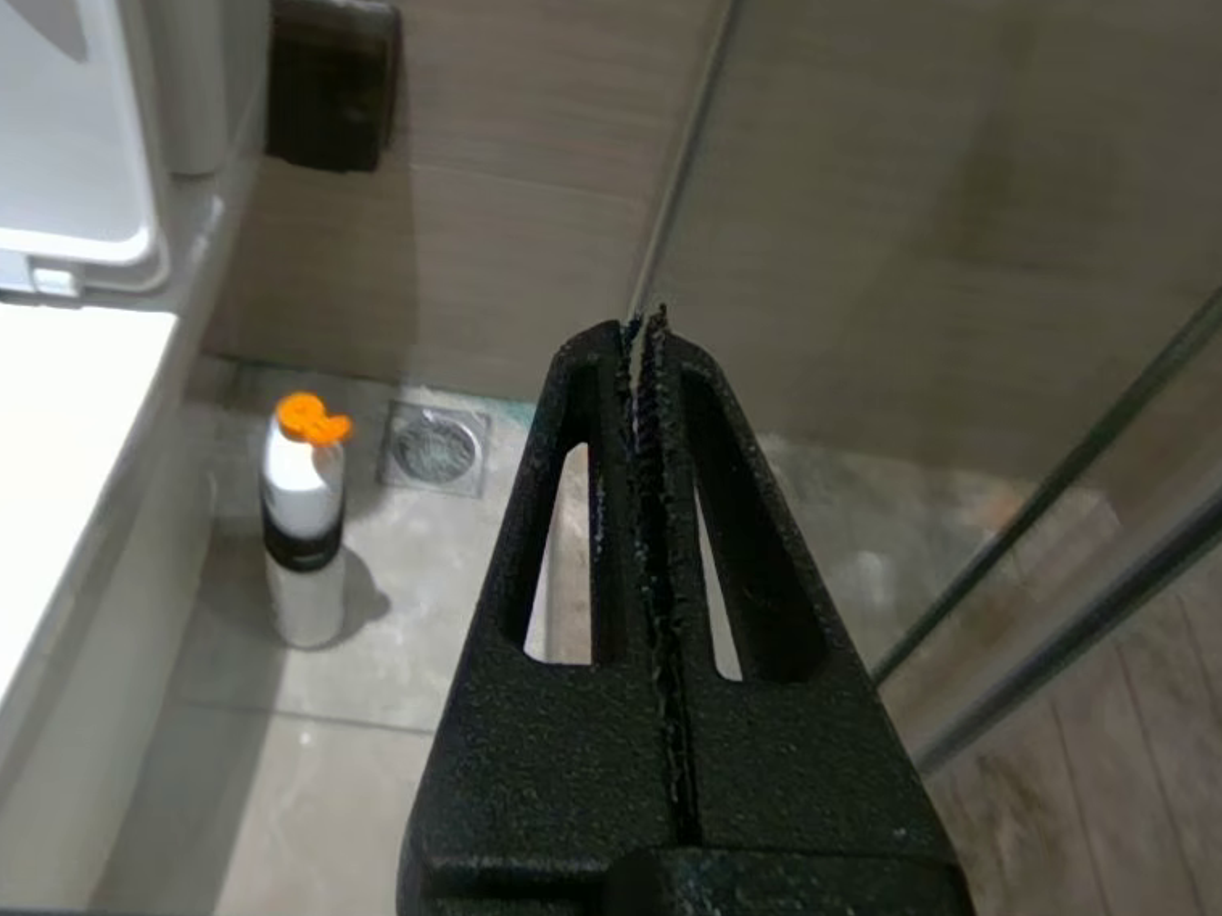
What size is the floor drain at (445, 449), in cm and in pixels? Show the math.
Physical size ≈ 9.3 cm
Opposite edges: (385, 441), (480, 455)
Apparent size = √((480 - 385)² + (455 - 441)²) = 96 px
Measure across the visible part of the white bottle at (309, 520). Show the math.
Physical size ≈ 5.4 cm
Opposite edges: (263, 519), (341, 522)
Apparent size = √((341 - 263)² + (522 - 519)²) = 78 px
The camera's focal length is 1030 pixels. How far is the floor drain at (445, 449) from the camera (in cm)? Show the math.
Depth = focal length · physical size / apparent size = 1030 · 9.3 / 96 = 99.8 cm
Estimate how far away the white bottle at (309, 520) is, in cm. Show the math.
Depth = focal length · physical size / apparent size = 1030 · 5.4 / 78 = 71.3 cm
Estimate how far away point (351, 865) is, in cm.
75.3
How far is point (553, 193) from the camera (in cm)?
83.7
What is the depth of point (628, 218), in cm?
85.3
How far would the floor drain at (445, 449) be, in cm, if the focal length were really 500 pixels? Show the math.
Depth = focal length · physical size / apparent size = 500 · 9.3 / 96 = 48.4 cm
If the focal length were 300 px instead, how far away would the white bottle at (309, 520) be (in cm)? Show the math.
Depth = focal length · physical size / apparent size = 300 · 5.4 / 78 = 20.8 cm
